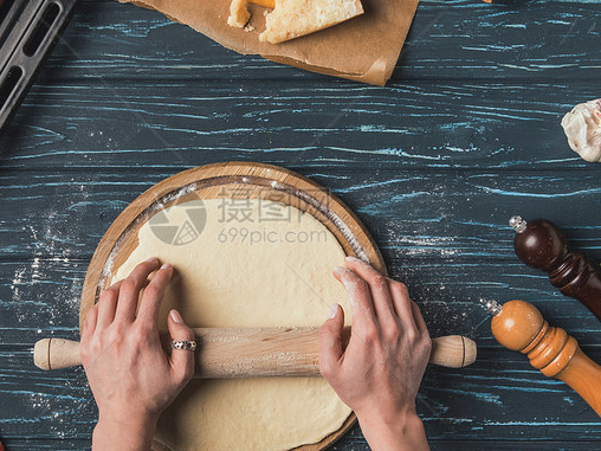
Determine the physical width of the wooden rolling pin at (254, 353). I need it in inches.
approximately 1.5 inches
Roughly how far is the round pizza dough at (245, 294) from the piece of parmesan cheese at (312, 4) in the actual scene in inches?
approximately 10.6 inches
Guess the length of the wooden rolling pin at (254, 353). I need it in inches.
approximately 14.6 inches
